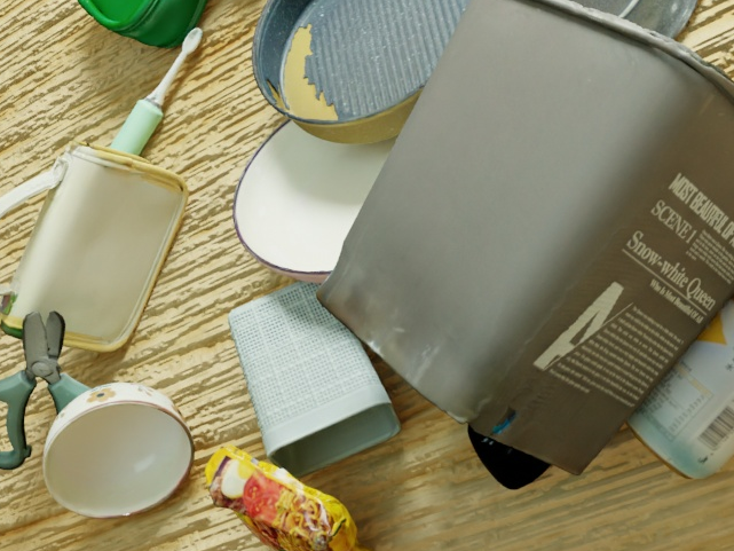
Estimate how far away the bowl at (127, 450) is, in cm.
82.4
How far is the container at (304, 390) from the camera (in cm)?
74.8
